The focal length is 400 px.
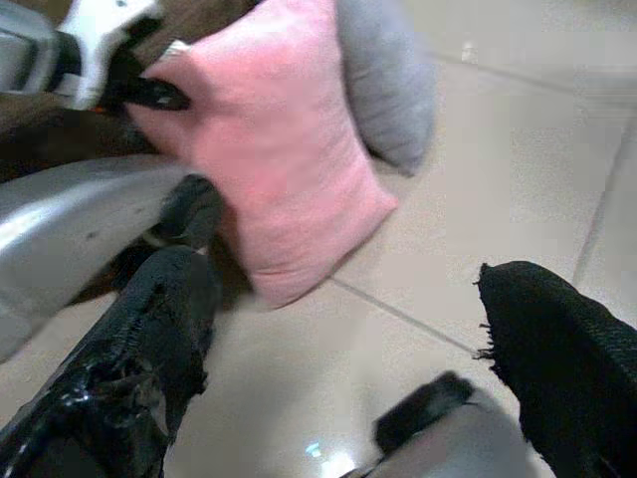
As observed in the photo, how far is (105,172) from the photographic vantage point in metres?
0.347

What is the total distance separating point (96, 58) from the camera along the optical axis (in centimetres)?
30.5

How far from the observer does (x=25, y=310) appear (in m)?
0.287

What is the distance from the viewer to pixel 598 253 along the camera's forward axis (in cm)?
60.3

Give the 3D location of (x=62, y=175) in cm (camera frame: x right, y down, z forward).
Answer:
(-20.5, -4.9, 32.2)

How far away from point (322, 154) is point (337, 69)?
108 mm

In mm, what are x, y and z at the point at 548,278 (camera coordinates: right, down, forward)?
(47, 9, 82)

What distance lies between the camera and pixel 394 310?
2.000 ft

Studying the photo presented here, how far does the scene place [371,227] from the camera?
665mm

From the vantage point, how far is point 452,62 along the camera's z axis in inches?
33.23

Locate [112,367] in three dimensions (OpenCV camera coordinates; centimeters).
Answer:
(-3.1, 2.0, 6.1)

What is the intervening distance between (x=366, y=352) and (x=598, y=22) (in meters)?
0.868

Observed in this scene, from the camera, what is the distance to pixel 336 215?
59.4 cm

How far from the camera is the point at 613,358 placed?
61 mm

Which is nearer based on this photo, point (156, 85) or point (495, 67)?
point (156, 85)

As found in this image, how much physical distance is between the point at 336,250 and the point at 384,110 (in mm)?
231

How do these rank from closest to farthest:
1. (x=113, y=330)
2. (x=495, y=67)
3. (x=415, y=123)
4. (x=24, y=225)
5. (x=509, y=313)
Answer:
1. (x=113, y=330)
2. (x=509, y=313)
3. (x=24, y=225)
4. (x=415, y=123)
5. (x=495, y=67)

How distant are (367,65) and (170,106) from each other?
0.309 meters

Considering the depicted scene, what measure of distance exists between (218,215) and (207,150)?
3.30 inches

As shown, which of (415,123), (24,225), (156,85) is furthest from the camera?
(415,123)

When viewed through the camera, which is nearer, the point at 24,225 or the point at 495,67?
the point at 24,225

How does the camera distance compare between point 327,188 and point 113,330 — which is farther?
point 327,188

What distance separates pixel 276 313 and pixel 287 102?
32.3cm
